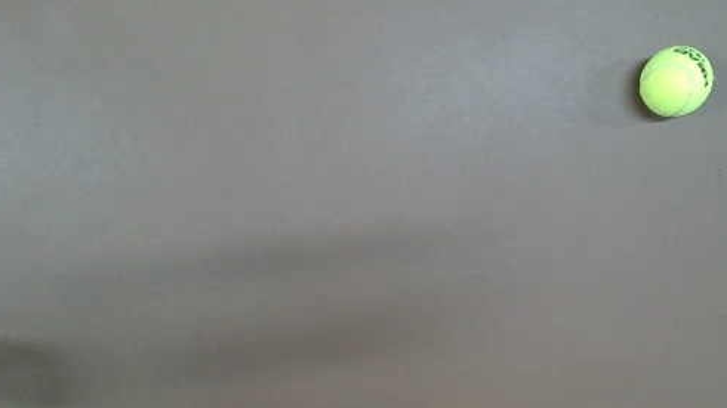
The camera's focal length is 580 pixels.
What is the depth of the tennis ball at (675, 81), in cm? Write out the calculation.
True size ≈ 6.6 cm
Edge pixels: (640, 81), (712, 81)
Size in the image = 712 − 640 = 72 px
Distance from the camera = focal length × true size / size in the image = 580 × 6.6 / 72 = 53.2 cm
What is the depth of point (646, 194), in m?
0.621
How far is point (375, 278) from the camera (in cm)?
64.7
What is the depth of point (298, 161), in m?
0.618
